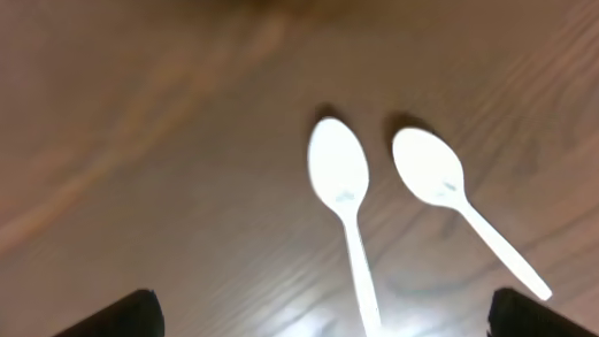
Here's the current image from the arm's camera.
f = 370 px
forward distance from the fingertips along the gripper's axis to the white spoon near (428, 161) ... 16.6 cm
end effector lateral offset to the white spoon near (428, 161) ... right by 7.4 cm
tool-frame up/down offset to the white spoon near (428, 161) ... down by 2.2 cm
